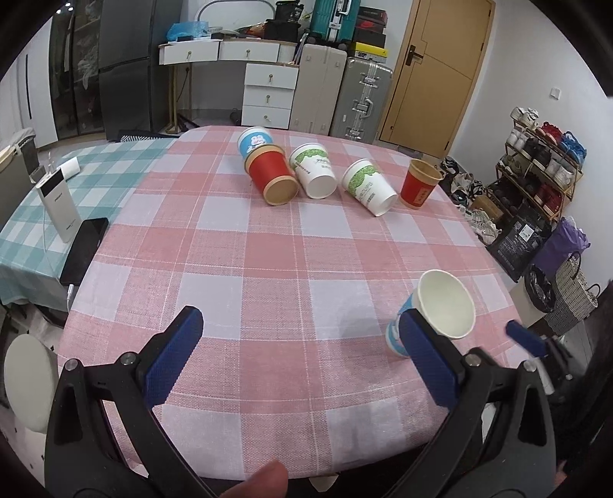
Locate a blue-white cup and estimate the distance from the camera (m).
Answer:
(253, 140), 0.399 m

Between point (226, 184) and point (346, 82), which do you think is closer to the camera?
point (226, 184)

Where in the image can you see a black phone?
(86, 245)

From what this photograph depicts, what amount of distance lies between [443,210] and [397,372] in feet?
1.355

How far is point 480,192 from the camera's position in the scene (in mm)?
1633

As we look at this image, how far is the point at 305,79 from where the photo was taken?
1.332 meters

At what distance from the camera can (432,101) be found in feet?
6.074

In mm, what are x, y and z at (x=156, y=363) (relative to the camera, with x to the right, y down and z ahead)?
(-51, 44, 64)

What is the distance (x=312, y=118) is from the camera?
5.110 ft

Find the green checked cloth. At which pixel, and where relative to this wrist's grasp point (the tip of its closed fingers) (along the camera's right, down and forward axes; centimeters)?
[107,169], offset (-59.3, -25.8, 39.0)

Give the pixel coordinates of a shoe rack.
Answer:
(536, 169)

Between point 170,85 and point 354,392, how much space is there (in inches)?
85.48

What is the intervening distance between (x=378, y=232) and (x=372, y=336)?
0.600 ft

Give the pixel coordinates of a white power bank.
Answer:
(58, 205)

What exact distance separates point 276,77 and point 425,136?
1760mm

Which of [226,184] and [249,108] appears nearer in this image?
[226,184]

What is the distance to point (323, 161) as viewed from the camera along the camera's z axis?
381mm

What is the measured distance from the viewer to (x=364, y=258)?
0.323 metres

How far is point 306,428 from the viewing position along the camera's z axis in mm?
162

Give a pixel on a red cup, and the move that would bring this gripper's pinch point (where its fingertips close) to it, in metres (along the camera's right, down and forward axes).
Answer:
(272,176), offset (-0.041, -0.130, 0.208)

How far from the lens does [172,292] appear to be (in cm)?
23.4

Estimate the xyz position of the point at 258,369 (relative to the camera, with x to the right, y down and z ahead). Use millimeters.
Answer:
(-40, 121, 197)

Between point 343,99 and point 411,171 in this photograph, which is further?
point 343,99
